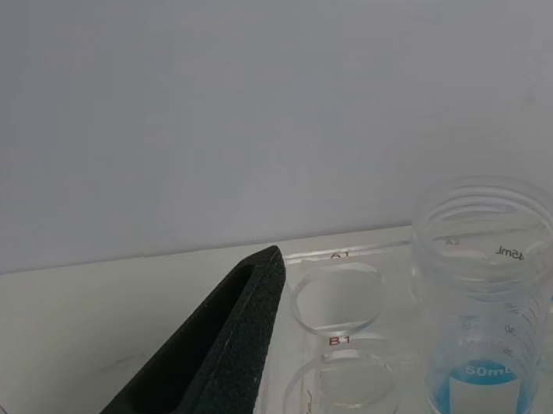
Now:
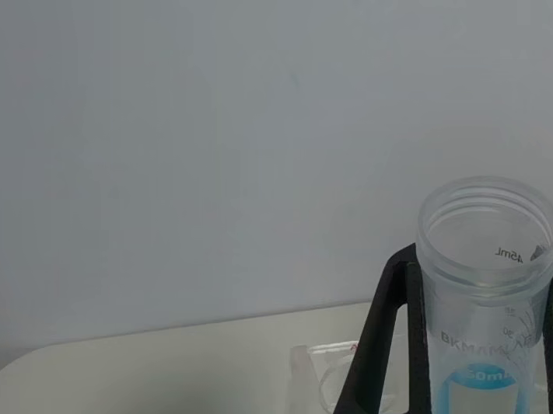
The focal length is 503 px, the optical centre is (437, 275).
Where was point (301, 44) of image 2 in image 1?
out of view
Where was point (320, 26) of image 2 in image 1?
out of view
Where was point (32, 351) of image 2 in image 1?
out of view
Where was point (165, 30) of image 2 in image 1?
out of view
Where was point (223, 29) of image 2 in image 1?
out of view
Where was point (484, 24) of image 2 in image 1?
out of view
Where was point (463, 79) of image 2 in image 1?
out of view
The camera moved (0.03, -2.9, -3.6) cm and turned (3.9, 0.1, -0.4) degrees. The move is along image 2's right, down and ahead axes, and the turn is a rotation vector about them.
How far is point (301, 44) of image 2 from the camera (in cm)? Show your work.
Same point in image 1: out of view, so can't triangulate
Estimated depth ≈ 21.7 cm
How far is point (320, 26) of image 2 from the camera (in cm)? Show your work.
Same point in image 1: out of view, so can't triangulate
Estimated depth ≈ 21.4 cm
